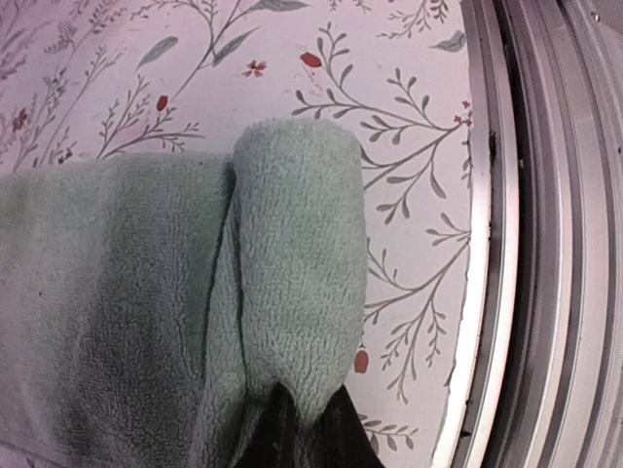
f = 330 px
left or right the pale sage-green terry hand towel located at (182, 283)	Left
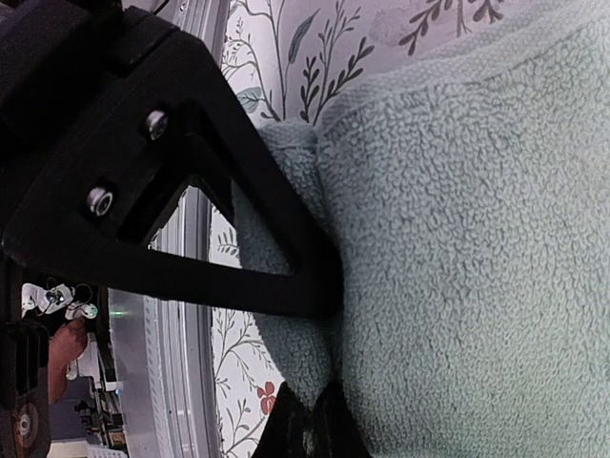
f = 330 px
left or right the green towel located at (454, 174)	Right
